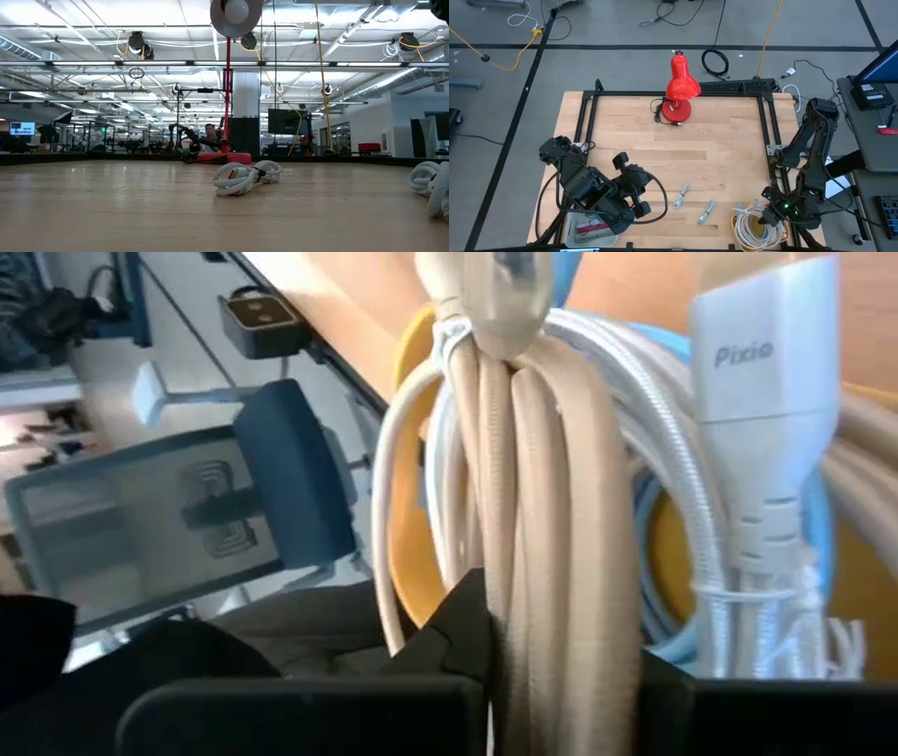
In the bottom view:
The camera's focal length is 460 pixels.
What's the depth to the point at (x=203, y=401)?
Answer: 1.24 m
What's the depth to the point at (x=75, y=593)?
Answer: 1.19 m
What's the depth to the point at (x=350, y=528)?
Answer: 1.25 m
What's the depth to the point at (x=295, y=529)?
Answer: 1.34 m
